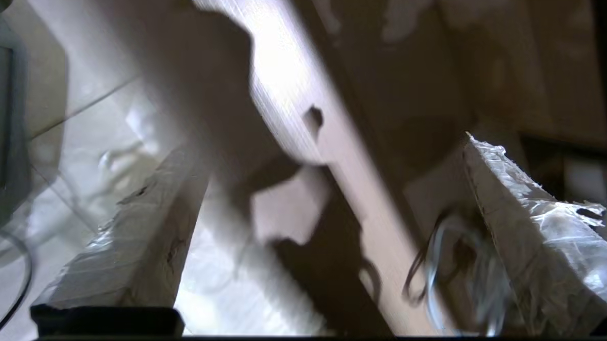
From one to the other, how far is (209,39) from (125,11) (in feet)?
0.195

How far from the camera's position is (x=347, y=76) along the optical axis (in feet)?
0.859

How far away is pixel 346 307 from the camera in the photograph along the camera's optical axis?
33.1 cm

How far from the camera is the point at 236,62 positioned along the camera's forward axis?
0.243 meters

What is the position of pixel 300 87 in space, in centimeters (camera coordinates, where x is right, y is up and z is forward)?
(-0.2, 6.4, 25.4)

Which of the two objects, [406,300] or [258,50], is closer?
[258,50]

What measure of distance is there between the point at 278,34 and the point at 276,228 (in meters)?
0.156

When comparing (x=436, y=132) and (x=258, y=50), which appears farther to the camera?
(x=436, y=132)

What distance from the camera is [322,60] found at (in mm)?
252

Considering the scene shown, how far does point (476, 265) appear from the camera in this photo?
1.175 ft

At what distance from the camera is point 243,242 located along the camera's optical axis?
0.282m

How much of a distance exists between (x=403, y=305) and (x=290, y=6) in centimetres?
30.8

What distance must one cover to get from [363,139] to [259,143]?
88mm

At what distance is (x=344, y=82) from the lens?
0.861 feet

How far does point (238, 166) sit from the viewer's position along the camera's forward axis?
10.44 inches

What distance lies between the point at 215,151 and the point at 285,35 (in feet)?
0.335

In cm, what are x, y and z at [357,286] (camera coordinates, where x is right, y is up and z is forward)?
(5.3, -11.5, 32.6)

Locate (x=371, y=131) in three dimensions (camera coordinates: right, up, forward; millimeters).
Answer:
(58, 34, 281)

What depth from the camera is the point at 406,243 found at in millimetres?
324

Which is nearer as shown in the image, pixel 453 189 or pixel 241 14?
pixel 241 14

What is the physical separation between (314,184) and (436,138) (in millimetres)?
123
